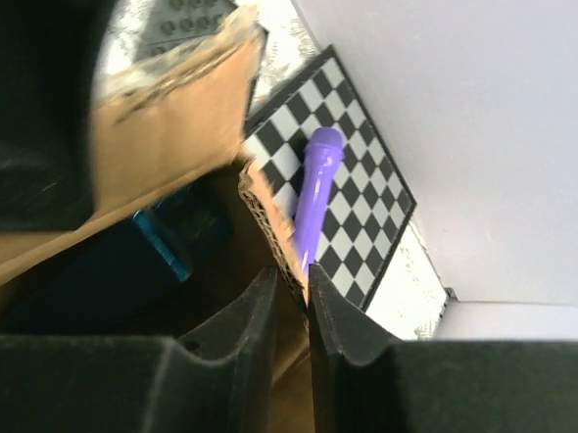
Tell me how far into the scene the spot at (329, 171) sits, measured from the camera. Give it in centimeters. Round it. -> The camera is separated from the spot at (329, 171) by 47 centimeters.
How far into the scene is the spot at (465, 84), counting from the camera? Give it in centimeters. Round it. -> From where the picture was taken, the spot at (465, 84) is about 53 centimeters away.
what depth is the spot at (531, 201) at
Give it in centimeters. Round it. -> Looking through the camera, the spot at (531, 201) is about 58 centimeters away.
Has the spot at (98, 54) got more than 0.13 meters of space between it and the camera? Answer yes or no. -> no
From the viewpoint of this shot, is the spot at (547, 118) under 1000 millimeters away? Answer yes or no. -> yes
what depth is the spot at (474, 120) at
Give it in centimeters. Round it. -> The spot at (474, 120) has a depth from the camera of 55 centimeters.
